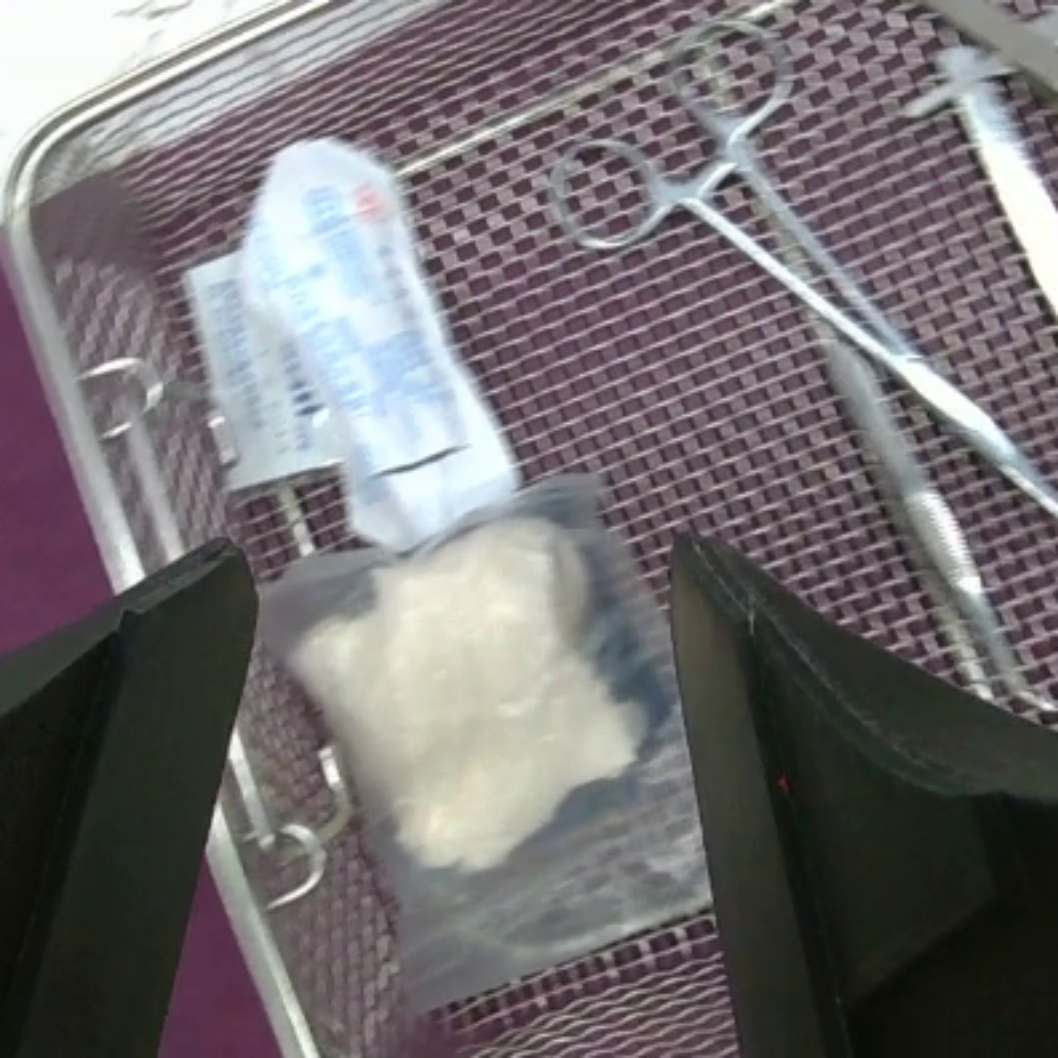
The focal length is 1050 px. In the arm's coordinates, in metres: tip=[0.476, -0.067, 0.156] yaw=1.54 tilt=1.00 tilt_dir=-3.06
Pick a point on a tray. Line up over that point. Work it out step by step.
Tray: at (508, 36)
Spot straight below the gripper: (554, 557)
Offset right in the image ≈ -0.013 m
Offset up in the image ≈ 0.143 m
Image right, in the arm's axes = (cos(yaw), sin(yaw)) = (cos(1.54), sin(1.54)) = (0.031, 1.000)
Image up, in the arm's axes = (-sin(yaw), cos(yaw)) = (-1.000, 0.031)
Move = offset right * image right + offset up * image up = -0.013 * (0.031, 1.000) + 0.143 * (-1.000, 0.031) = (-0.143, -0.009) m
Goal = tip + move = (0.476, -0.067) + (-0.143, -0.009) = (0.333, -0.076) m
Distance to move = sqrt((-0.143)^2 + (-0.009)^2) = 0.143 m
Lined up to begin with (within 0.02 m)? 0.143 >= 0.02, so no
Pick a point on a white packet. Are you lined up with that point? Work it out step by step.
White packet: at (335, 284)
Spot straight below the gripper: (554, 557)
Offset right in the image ≈ -0.056 m
Offset up in the image ≈ 0.070 m
Image right, in the arm's axes = (cos(yaw), sin(yaw)) = (cos(1.54), sin(1.54)) = (0.031, 1.000)
Image up, in the arm's axes = (-sin(yaw), cos(yaw)) = (-1.000, 0.031)
Move = offset right * image right + offset up * image up = -0.056 * (0.031, 1.000) + 0.070 * (-1.000, 0.031) = (-0.072, -0.054) m
Goal = tip + move = (0.476, -0.067) + (-0.072, -0.054) = (0.404, -0.121) m
Distance to move = sqrt((-0.072)^2 + (-0.054)^2) = 0.090 m
Lined up (within 0.02 m)? 0.090 >= 0.02, so no
